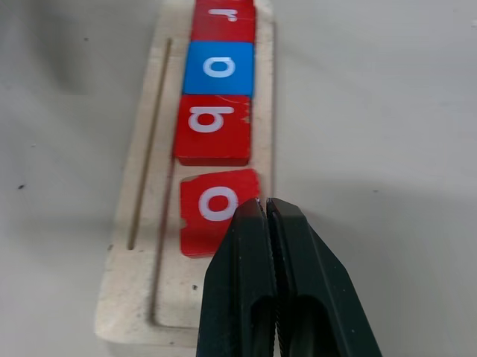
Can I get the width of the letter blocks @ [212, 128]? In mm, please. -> 30
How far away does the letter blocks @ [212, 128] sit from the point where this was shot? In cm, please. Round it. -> 12
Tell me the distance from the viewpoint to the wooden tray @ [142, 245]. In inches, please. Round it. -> 4
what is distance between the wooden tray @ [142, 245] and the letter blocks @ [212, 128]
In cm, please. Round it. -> 5
